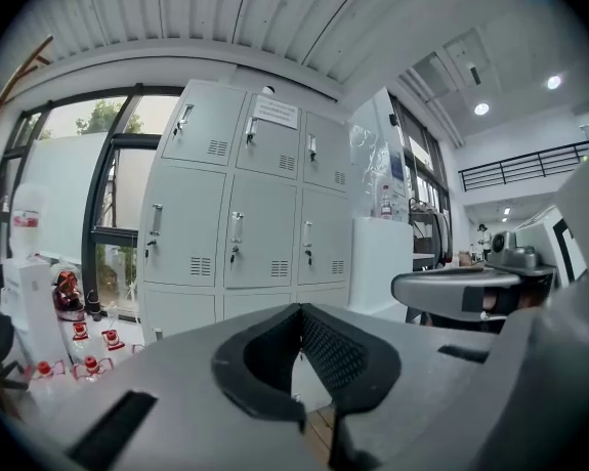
What is the Euclidean distance between point (181, 329) and the lockers seen at (259, 228), in millimetres? Roughly is fine.

480

Pick the farther one: point (428, 298) or the lockers seen at (259, 228).

lockers seen at (259, 228)

Which of these two is further from the camera: point (380, 328), point (187, 262)?

point (187, 262)

Not the pixel distance, the real one: how far is point (428, 298) from point (187, 262), in millimetres? Roughly is fine.

604

How far off is point (181, 329) from whoever took this picture, in millimetres? Roughly is fine.

445

What's the distance from my viewpoint to point (344, 105), in millimetres? Roughly is fine.

1349

How far into the scene is point (224, 339), counting from the camera, in millimetres? Roughly is fine.

63

